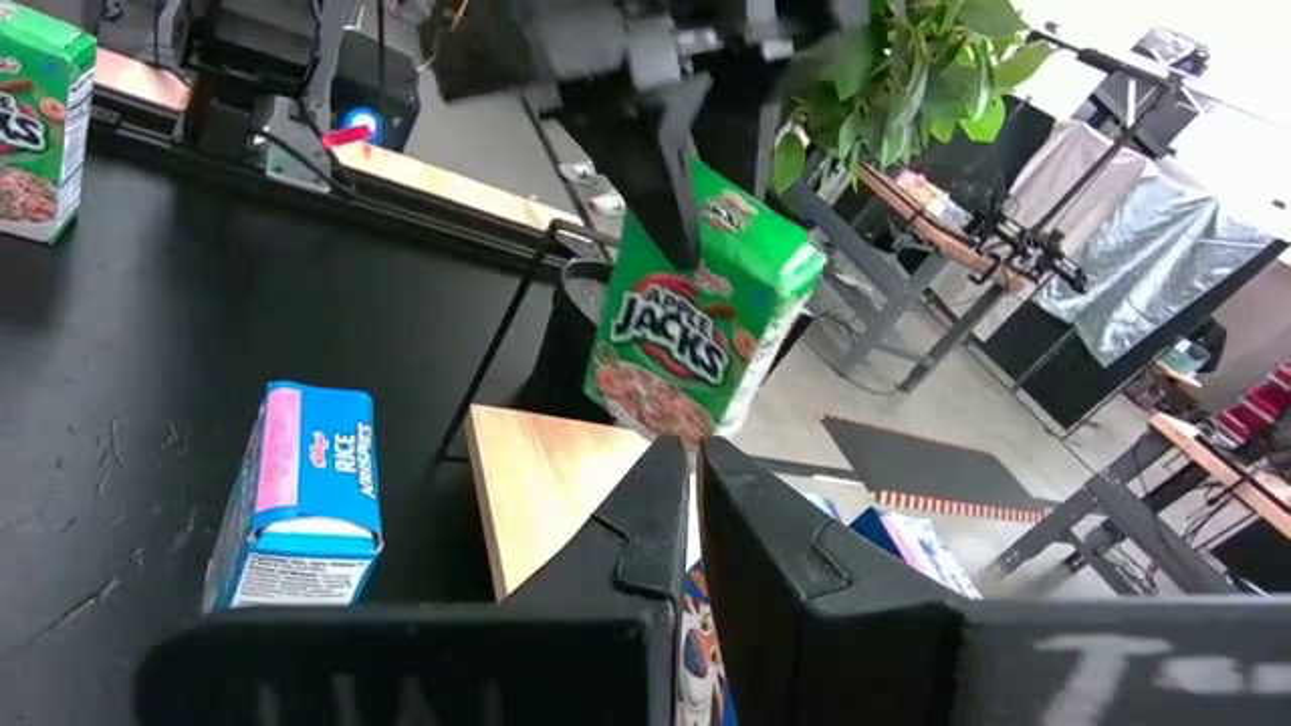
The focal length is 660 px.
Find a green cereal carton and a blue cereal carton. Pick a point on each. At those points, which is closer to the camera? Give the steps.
Green cereal carton: at (692, 331), depth ≈ 27.7 cm
Blue cereal carton: at (297, 545), depth ≈ 21.2 cm
Depths: 21.2 < 27.7
Answer: blue cereal carton
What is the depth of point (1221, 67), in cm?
336.5
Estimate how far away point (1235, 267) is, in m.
3.365
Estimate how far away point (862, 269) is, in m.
3.569
